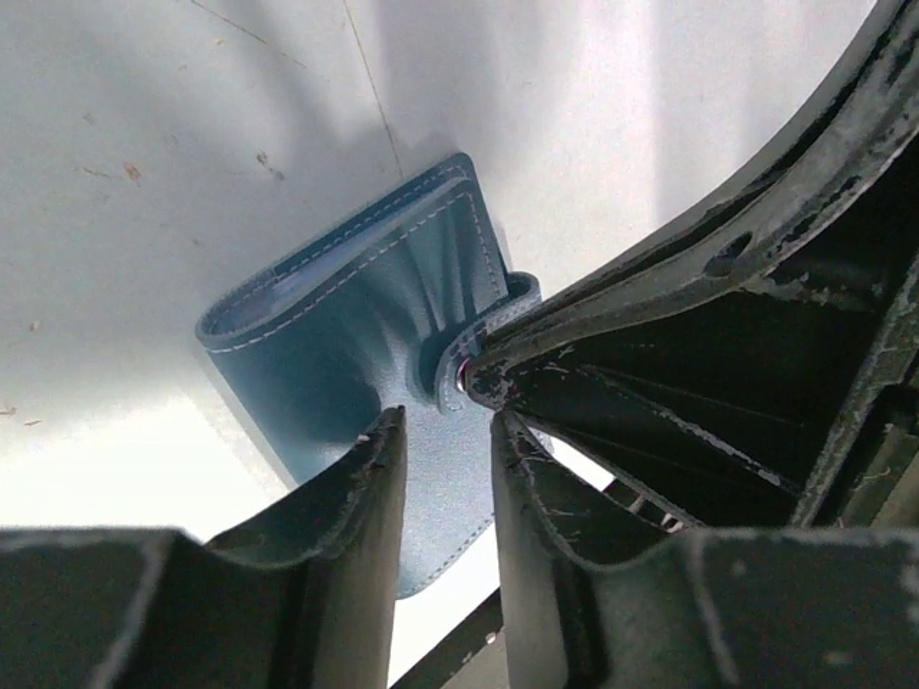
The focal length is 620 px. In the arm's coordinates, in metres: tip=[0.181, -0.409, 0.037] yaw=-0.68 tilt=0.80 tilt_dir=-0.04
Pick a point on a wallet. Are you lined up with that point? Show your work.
Wallet: pixel (341, 338)
Spot straight below the gripper: (415, 403)
Gap right in the image ~ -0.019 m
Gap up in the image ~ 0.024 m
Image right, in the arm's axes = (cos(yaw), sin(yaw)) = (cos(-0.68), sin(-0.68)) = (0.778, -0.629)
Image up, in the arm's axes = (-sin(yaw), cos(yaw)) = (0.629, 0.778)
Move = gap right * image right + gap up * image up = -0.019 * (0.778, -0.629) + 0.024 * (0.629, 0.778) = (0.000, 0.031) m
New position = tip + move = (0.181, -0.409) + (0.000, 0.031) = (0.181, -0.378) m
Distance to move = sqrt(0.000**2 + 0.031**2) = 0.031 m
Lined up (within 0.02 m)? 0.031 >= 0.02, so no
